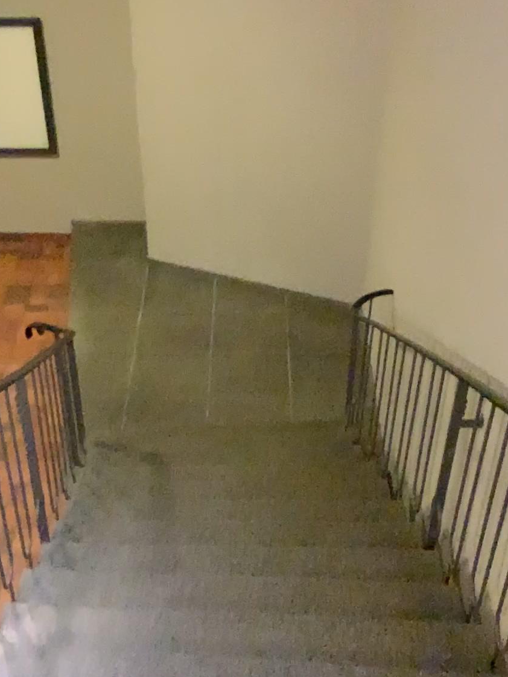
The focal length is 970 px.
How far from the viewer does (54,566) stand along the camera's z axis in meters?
3.72

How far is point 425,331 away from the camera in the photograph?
4711 millimetres

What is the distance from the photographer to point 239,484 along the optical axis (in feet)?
15.6

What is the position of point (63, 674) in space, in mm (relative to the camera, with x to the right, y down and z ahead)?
(-566, 1002, 2804)

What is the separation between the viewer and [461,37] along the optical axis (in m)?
4.16

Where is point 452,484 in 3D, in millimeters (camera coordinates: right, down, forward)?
(778, 578, 3832)

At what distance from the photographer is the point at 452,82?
14.2ft

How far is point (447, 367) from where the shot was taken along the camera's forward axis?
3878 mm

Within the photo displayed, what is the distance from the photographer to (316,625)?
3253 mm

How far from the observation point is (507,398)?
122 inches

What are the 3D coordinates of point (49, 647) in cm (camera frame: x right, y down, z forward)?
(-65, 98, 299)

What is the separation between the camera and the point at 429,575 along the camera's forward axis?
378cm
